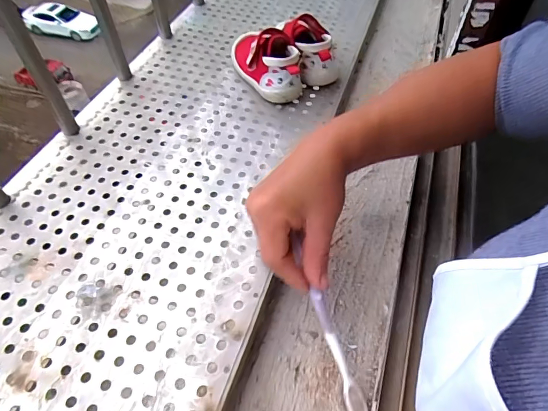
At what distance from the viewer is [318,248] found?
0.981ft

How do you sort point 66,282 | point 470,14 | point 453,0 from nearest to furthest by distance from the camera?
point 66,282 < point 470,14 < point 453,0

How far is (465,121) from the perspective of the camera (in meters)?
0.353

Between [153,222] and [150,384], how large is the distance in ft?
0.496

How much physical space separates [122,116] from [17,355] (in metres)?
0.288

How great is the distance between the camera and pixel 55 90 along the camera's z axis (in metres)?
0.428

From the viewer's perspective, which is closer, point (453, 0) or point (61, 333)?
point (61, 333)

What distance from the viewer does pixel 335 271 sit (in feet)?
1.232

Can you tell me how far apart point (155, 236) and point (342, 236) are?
0.185 meters

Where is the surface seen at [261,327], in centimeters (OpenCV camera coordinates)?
(-1.1, 10.9, 34.6)

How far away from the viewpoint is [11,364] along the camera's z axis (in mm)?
309

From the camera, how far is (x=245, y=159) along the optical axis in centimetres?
43.7

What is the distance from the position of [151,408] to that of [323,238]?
0.177 metres

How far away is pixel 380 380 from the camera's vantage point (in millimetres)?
305

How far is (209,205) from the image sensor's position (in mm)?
398

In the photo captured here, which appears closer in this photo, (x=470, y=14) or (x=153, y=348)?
(x=153, y=348)

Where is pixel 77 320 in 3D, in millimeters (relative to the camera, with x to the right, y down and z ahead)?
(-164, 96, 329)

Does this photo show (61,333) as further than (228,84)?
No

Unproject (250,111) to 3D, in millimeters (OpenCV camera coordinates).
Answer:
(-30, -119, 492)

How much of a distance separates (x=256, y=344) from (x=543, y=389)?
0.710 ft

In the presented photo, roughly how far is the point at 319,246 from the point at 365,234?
0.390ft

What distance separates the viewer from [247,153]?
443 millimetres

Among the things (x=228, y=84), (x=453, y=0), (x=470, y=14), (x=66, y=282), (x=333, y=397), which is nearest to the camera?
(x=333, y=397)
